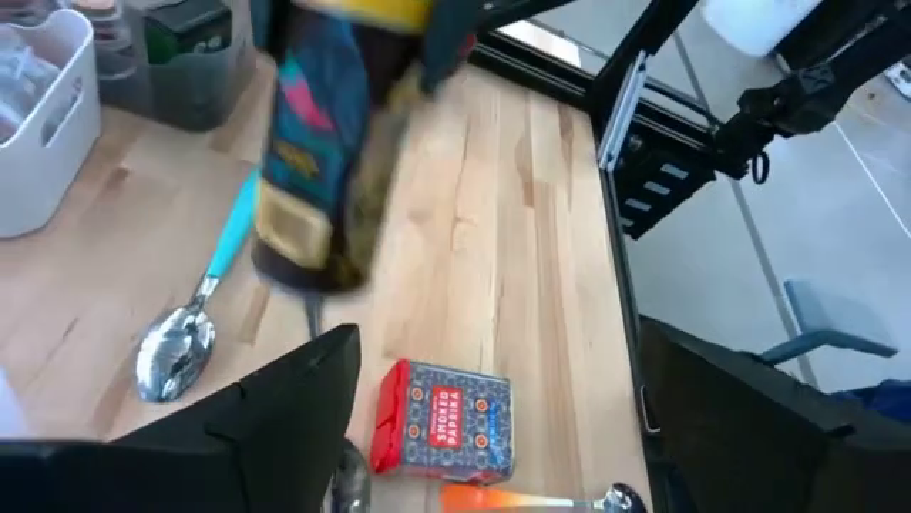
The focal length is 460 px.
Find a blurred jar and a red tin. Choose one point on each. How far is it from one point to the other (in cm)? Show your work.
Blurred jar: pixel (328, 157), depth ≈ 14.6 cm
Red tin: pixel (444, 419), depth ≈ 28.5 cm
Difference across the image ≈ 13.5 cm
Depth difference = 28.5 - 14.6 = 13.9 cm
Straight-line distance = sqrt(difference across the image^2 + depth difference^2) = sqrt(13.5^2 + 13.9^2) = 19.4 cm
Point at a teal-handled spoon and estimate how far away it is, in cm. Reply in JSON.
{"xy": [199, 308], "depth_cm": 30.3}
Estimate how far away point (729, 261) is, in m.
2.165
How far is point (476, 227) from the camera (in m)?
0.447
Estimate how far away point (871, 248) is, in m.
2.848
